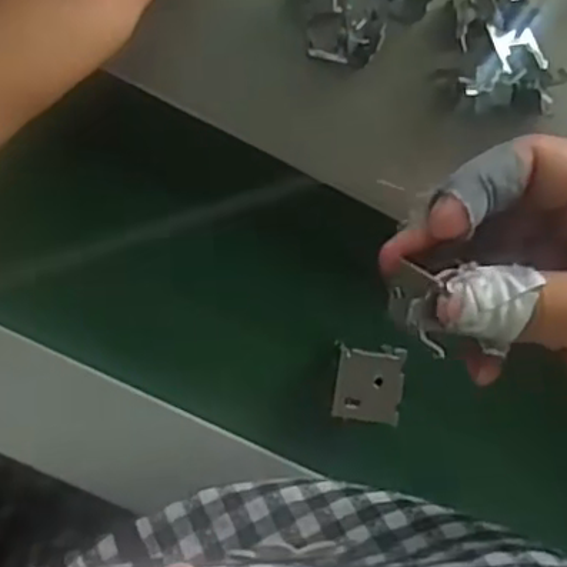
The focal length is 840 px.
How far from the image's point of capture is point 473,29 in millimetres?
355

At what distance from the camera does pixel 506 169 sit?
0.25 m

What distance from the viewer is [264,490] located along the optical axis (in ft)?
1.10

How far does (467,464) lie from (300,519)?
22.4 centimetres

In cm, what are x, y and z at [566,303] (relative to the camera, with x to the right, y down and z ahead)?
(8.0, 0.5, 23.9)

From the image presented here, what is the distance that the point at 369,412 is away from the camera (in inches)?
14.52

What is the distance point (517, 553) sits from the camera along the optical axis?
0.26 m

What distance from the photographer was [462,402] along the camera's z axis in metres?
0.52

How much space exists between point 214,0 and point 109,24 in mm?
104

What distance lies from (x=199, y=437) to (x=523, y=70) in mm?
222

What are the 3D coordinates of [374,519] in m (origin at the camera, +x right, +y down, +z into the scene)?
(0.033, 0.084, 0.308)

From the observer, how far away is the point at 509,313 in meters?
0.24

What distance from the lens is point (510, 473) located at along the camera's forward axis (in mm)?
507

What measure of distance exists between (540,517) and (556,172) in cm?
30.8

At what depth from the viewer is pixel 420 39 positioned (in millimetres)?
367

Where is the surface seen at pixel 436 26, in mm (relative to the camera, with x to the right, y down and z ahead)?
(68, -115, 366)

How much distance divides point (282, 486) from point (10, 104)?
6.94 inches

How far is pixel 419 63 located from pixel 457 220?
148 millimetres
